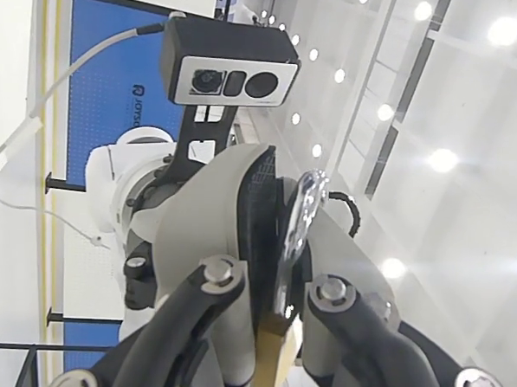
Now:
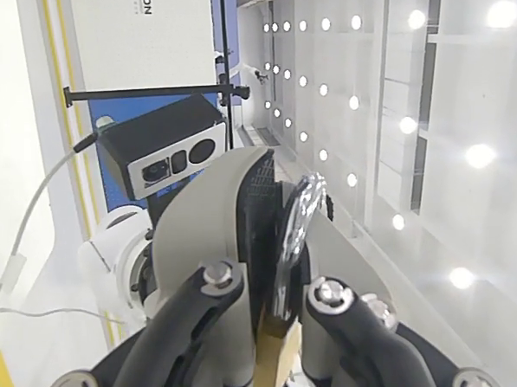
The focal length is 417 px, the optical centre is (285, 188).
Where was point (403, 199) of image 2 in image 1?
[360, 182]
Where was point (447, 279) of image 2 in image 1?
[380, 266]
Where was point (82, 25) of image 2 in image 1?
out of view
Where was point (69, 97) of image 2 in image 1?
out of view
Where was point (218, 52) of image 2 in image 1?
out of view
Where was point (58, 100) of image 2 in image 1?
out of view
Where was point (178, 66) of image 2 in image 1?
out of view
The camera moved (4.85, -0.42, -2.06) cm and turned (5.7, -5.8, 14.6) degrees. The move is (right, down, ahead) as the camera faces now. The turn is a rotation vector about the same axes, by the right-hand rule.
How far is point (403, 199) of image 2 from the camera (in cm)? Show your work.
Same point in image 1: (360, 182)
Lens distortion: small
Corrected for the turn = (360, 182) rotated by (-5.7, 5.8, -14.6) degrees = (405, 199)
Disparity in x = 405 − 403 = 2 px, too small to triangulate
Depth by eye ≈ 968.8 cm
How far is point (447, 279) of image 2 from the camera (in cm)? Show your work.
Same point in image 1: (380, 266)
Lens distortion: small
Corrected for the turn = (380, 266) rotated by (-5.7, 5.8, -14.6) degrees = (451, 279)
Disparity in x = 451 − 447 = 4 px, too small to triangulate
Depth by eye ≈ 897.5 cm
